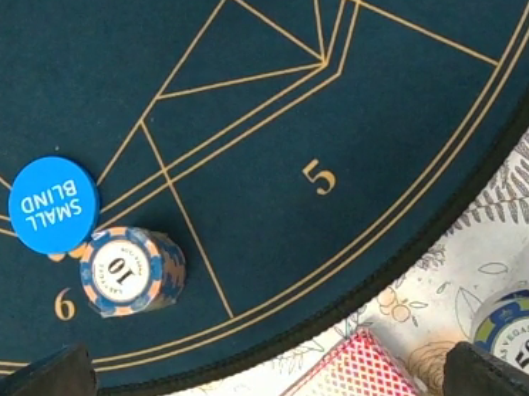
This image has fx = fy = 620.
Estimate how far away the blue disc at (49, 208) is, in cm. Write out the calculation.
Physical size ≈ 4.9 cm
Edge pixels: (20, 238), (85, 173)
Apparent size = √((85 - 20)² + (238 - 173)²) = 92 px
Depth = focal length × physical size / apparent size = 620 × 4.9 / 92 = 33.0 cm
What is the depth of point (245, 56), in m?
0.296
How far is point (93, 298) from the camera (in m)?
0.282
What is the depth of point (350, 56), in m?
0.285
